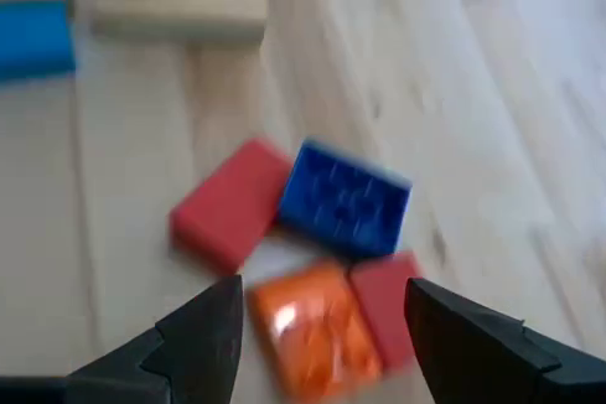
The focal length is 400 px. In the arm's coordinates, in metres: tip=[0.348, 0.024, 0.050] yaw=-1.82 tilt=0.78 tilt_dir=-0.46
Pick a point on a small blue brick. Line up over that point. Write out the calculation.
Small blue brick: at (342, 203)
Spot straight below the gripper: (300, 313)
Error right in the picture ≈ 0.016 m
Error up in the picture ≈ 0.042 m
Picture right, in the arm's axes = (cos(yaw), sin(yaw)) = (cos(-1.82), sin(-1.82)) = (-0.247, -0.969)
Picture up, in the arm's axes = (-sin(yaw), cos(yaw)) = (0.969, -0.247)
Move = error right * picture right + error up * picture up = 0.016 * (-0.247, -0.969) + 0.042 * (0.969, -0.247) = (0.037, -0.026) m
Goal = tip + move = (0.348, 0.024) + (0.037, -0.026) = (0.385, -0.002) m
Distance to move = sqrt(0.037^2 + (-0.026)^2) = 0.045 m
Lined up before moving (within 0.02 m)? 0.045 >= 0.02, so no
